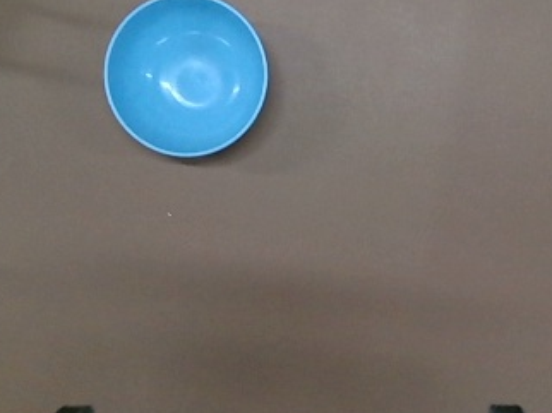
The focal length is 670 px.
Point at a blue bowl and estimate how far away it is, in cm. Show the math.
Position in the image: (187, 74)
Endpoints: (105, 75), (268, 75)
Span in pixels = 268 - 105 = 163 px
True span ≈ 13.4 cm
Depth = focal length · true span / span in pixels = 670 · 13.4 / 163 = 55.1 cm
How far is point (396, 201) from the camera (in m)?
0.60
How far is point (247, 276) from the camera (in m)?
0.60
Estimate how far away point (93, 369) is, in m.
0.61
